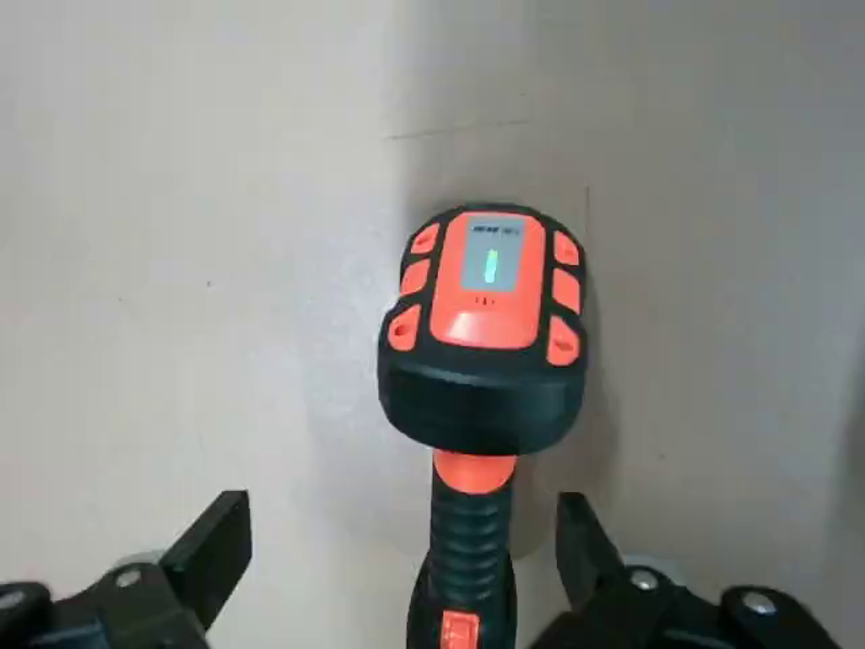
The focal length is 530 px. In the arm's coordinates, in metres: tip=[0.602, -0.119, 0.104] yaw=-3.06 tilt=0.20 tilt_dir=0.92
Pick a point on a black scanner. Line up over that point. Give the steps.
Black scanner: pixel (483, 340)
Going straight down, the gripper lands at: (424, 451)
Gap right in the image ≈ 0.021 m
Gap up in the image ≈ 0.046 m
Image right, in the arm's axes = (cos(yaw), sin(yaw)) = (cos(-3.06), sin(-3.06)) = (-0.997, -0.082)
Image up, in the arm's axes = (-sin(yaw), cos(yaw)) = (0.082, -0.997)
Move = gap right × image right + gap up × image up = 0.021 × (-0.997, -0.082) + 0.046 × (0.082, -0.997) = (-0.017, -0.048) m
Goal = tip + move = (0.602, -0.119) + (-0.017, -0.048) = (0.585, -0.167) m
Distance to move = √((-0.017)² + (-0.048)²) = 0.051 m
Already lined up (within 0.02 m)? 0.051 ≥ 0.02, so no
